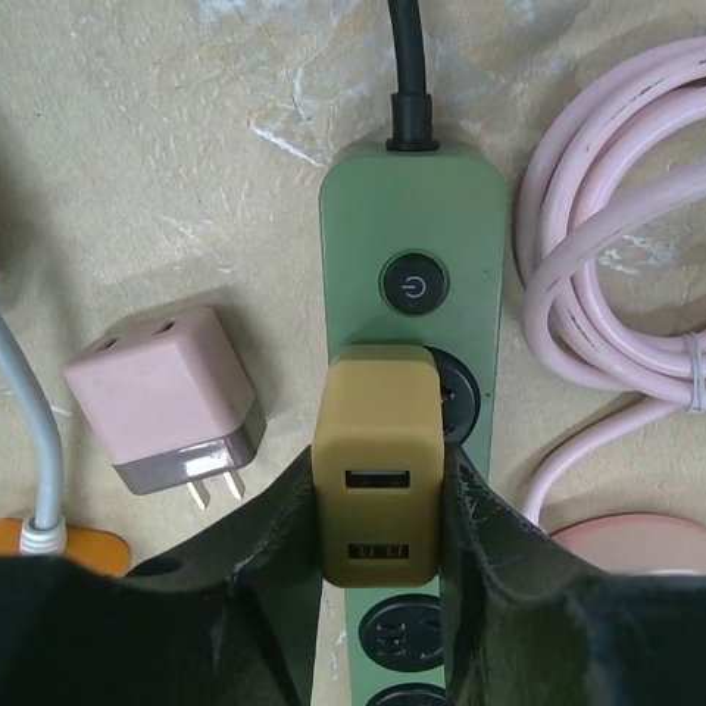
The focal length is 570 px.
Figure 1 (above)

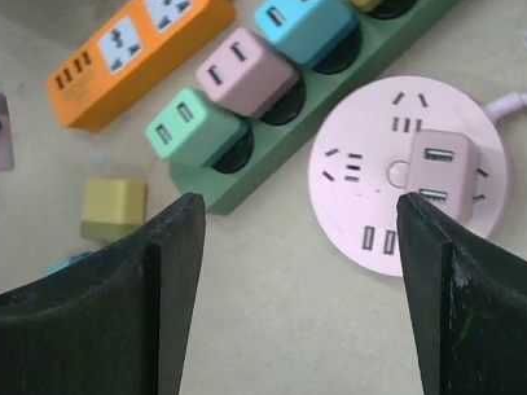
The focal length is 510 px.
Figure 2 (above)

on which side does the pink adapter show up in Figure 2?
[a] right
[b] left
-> a
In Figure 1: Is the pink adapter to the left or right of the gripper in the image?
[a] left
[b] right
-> a
